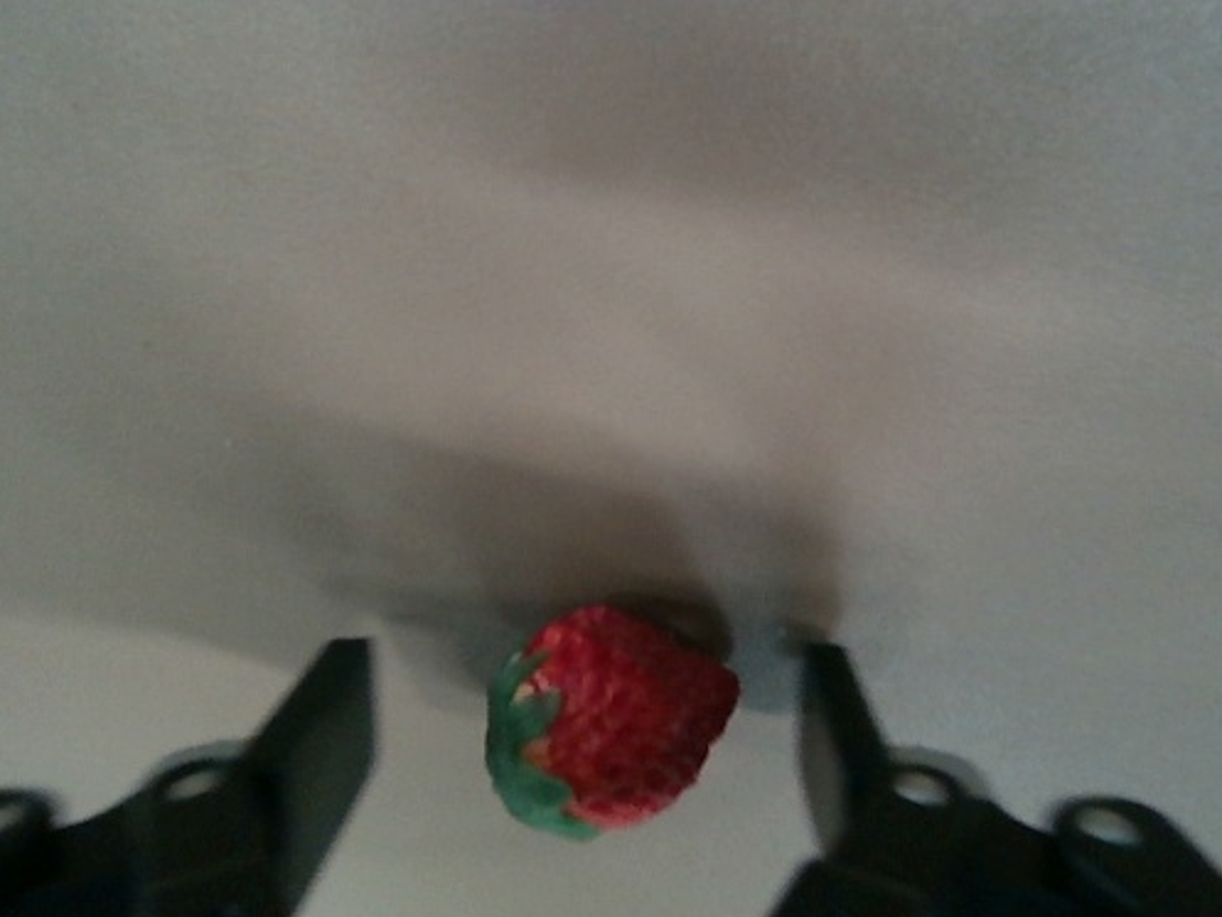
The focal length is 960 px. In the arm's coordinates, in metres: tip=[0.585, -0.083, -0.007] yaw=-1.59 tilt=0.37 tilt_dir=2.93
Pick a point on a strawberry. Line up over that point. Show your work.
Strawberry: at (611, 711)
Spot straight below the gripper: (595, 682)
Offset right in the image ~ 0.006 m
Offset up in the image ~ 0.020 m, after correcting for the viewing angle (in raw pixels, the point is below the landing spot)
Image right, in the arm's axes = (cos(yaw), sin(yaw)) = (cos(-1.59), sin(-1.59)) = (-0.019, -1.000)
Image up, in the arm's axes = (-sin(yaw), cos(yaw)) = (1.000, -0.019)
Move = offset right * image right + offset up * image up = 0.006 * (-0.019, -1.000) + 0.020 * (1.000, -0.019) = (0.020, -0.006) m
Target = tip + move = (0.585, -0.083) + (0.020, -0.006) = (0.605, -0.089) m
Distance to move = sqrt(0.020**2 + (-0.006)**2) = 0.021 m
Lined up before the move (within 0.02 m)? 0.021 >= 0.02, so no
